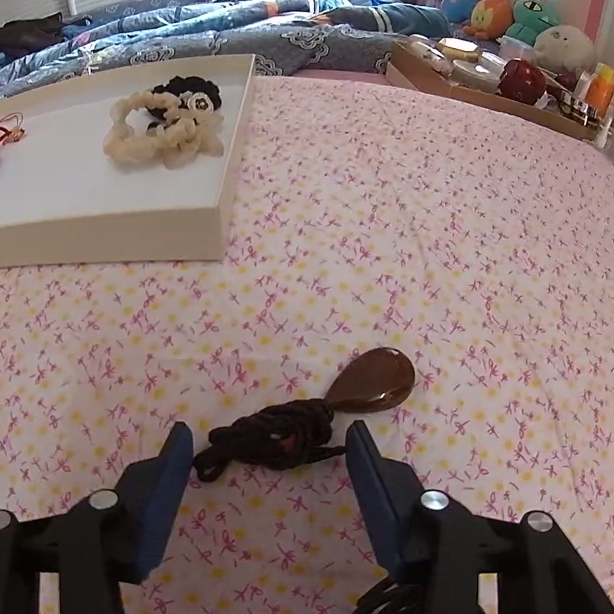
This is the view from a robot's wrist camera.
For a 10 mm opening, is the brown teardrop pendant seen at <375, 381> narrow enough? Write 1 for yes and 0 for no.
0
Say which is nearer to the lens: the brown teardrop pendant seen at <375, 381> or the blue quilt seen at <205, 22>.
brown teardrop pendant
